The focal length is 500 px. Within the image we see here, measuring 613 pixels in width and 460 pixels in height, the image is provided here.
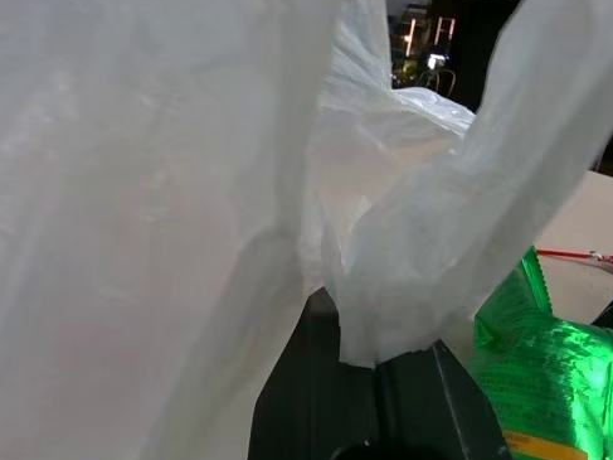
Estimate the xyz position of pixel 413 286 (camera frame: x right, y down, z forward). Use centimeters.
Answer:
(1.4, 0.8, 6.6)

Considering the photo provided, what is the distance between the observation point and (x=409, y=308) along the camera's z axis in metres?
0.066

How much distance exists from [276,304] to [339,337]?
27mm

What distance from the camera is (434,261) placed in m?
0.066

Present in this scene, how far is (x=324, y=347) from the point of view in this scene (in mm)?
65

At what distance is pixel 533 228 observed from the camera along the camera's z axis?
2.67 inches

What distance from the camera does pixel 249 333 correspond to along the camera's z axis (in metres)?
0.095

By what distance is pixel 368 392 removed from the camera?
0.061m

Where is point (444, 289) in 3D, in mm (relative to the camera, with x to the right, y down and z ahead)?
(18, 8, 66)

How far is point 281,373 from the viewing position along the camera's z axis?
6.4cm

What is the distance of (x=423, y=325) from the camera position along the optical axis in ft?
0.215

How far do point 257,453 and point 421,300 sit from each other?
2.8 cm

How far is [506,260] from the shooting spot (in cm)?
6.8

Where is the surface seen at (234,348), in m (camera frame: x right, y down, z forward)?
(-0.014, 0.023, 0.096)

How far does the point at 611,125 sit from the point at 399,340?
43 mm
